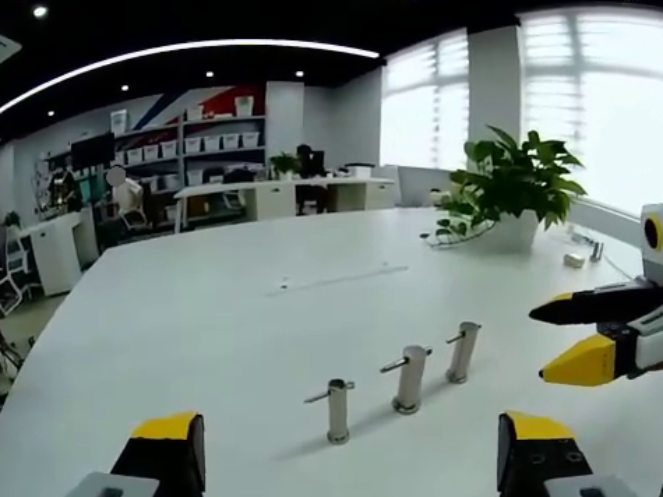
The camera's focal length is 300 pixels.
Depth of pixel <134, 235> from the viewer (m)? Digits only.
3.48
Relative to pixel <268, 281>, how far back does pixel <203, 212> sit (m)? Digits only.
3.96
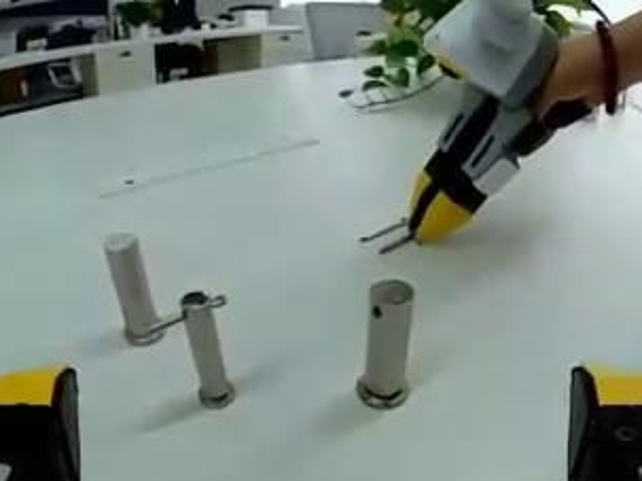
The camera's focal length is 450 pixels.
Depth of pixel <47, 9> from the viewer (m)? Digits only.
3.76
